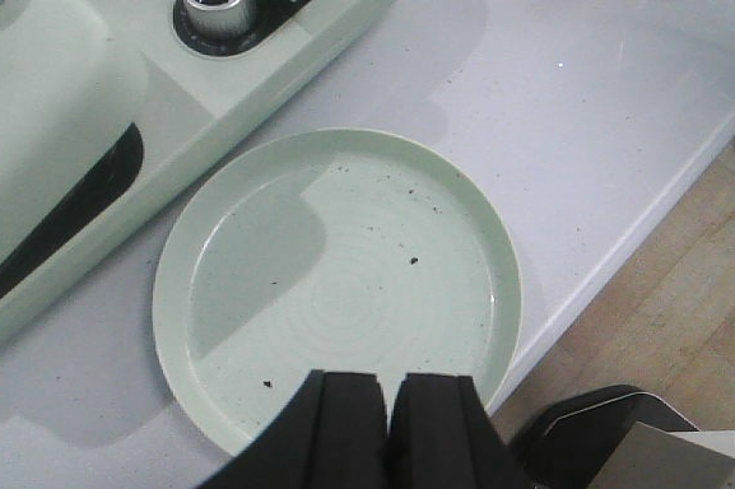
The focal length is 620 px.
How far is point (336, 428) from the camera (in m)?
0.095
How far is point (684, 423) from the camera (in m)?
0.963
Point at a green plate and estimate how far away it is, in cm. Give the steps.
Pixel: (338, 251)
Edge pixels: (153, 316), (512, 246)
Size in pixels = √((512 − 153)² + (316 − 246)²) = 366 px
Actual size ≈ 18.4 cm
Distance = focal length × actual size ÷ size in pixels = 620 × 18.4 ÷ 366 = 31.2 cm
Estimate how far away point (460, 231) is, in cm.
33.8
